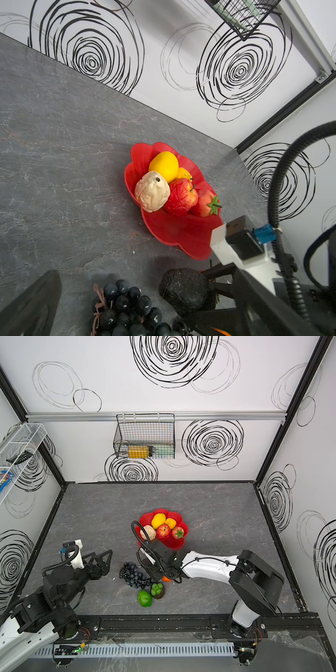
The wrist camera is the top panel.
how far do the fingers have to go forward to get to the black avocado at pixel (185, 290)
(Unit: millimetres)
Still 97mm.
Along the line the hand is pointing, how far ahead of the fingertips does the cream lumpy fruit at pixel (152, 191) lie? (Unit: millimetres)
The cream lumpy fruit at pixel (152, 191): 209mm.
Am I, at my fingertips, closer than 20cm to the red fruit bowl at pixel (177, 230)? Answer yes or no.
No.
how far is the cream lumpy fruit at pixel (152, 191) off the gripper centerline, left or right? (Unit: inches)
It's 0.5in to the right.
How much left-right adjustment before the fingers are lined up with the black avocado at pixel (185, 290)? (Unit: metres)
Roughly 0.053m to the right for the black avocado at pixel (185, 290).
